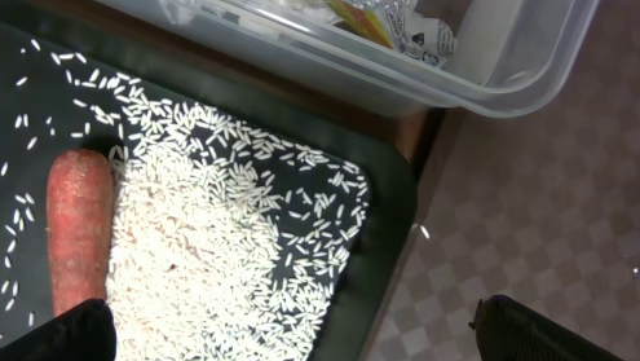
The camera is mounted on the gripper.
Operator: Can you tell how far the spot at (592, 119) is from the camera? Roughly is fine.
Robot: ~9in
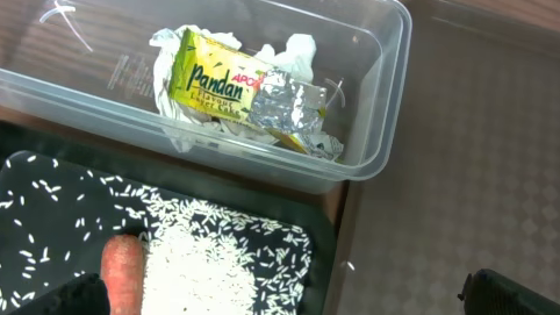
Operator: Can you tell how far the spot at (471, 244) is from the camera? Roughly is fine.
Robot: ~12in
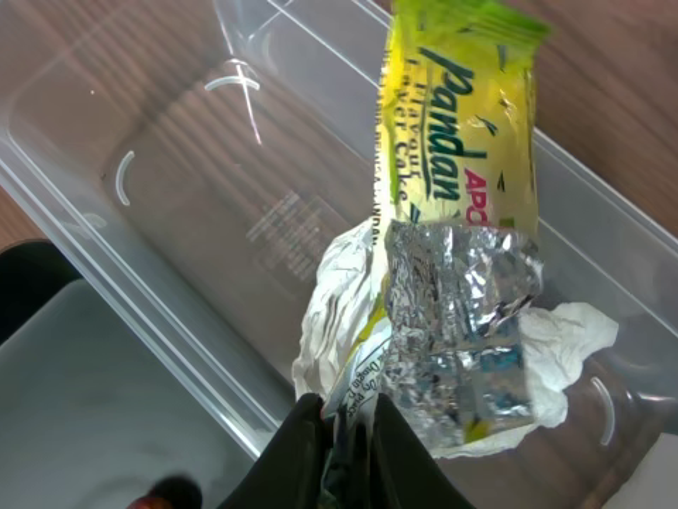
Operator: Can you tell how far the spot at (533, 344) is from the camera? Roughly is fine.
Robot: ~8in
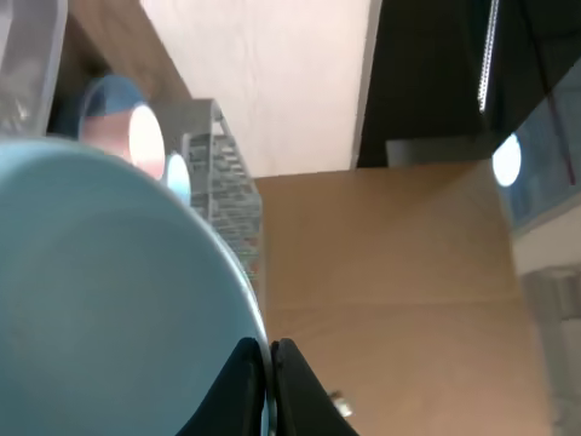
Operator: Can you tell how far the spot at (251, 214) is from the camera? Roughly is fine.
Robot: ~38in
